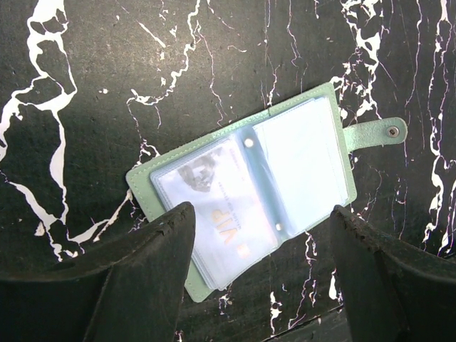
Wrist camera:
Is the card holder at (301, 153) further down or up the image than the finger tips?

Up

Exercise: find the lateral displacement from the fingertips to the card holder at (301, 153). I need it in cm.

2.8 cm to the right

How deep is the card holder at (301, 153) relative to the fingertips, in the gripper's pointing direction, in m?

Approx. 0.074 m

